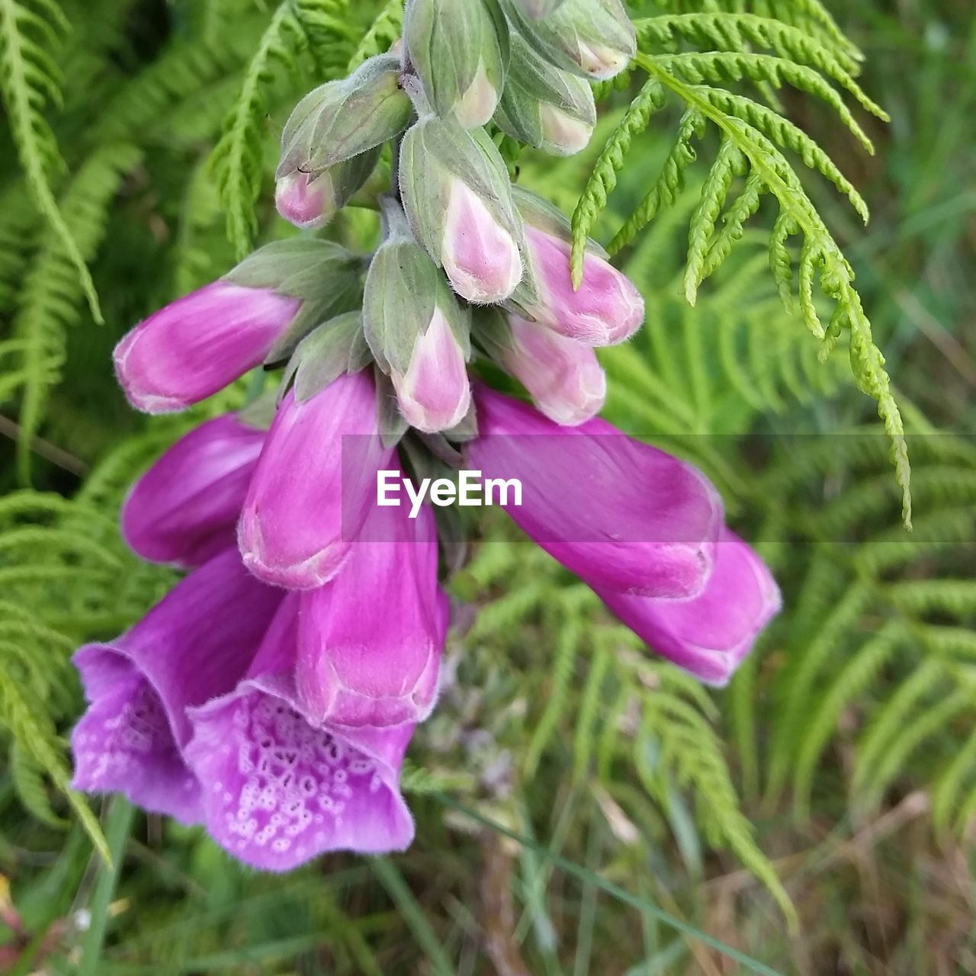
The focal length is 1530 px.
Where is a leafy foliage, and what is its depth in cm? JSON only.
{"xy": [756, 164], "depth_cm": 18.4}
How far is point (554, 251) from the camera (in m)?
0.197
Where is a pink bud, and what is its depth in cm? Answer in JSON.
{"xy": [313, 485], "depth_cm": 20.0}
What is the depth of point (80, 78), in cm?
30.2
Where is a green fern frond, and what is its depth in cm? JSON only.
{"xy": [62, 285], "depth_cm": 28.7}
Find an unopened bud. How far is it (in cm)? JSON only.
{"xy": [415, 330], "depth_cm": 19.3}
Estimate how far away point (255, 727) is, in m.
0.214
